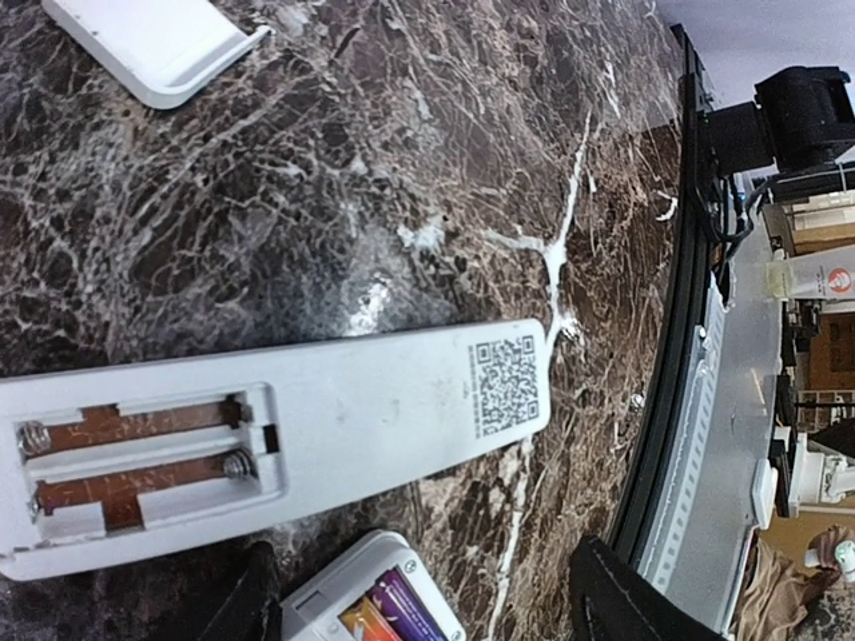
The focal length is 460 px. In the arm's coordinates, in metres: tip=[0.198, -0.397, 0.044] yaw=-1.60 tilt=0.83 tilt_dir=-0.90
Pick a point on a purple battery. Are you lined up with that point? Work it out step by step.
Purple battery: pixel (393, 597)
Where the gripper would land if it went straight down: (353, 528)
Gap right in the image ≈ 0.004 m
Gap up in the image ≈ -0.018 m
Image right, in the arm's axes = (cos(yaw), sin(yaw)) = (cos(-1.60), sin(-1.60)) = (-0.029, -1.000)
Image up, in the arm's axes = (-sin(yaw), cos(yaw)) = (1.000, -0.029)
Move = gap right · image right + gap up · image up = 0.004 · (-0.029, -1.000) + (-0.018) · (1.000, -0.029) = (-0.018, -0.003) m
Goal = tip + move = (0.198, -0.397) + (-0.018, -0.003) = (0.180, -0.400) m
Length of the move = √((-0.018)² + (-0.003)²) = 0.018 m
Lined up (within 0.02 m)? 0.018 < 0.02, so yes
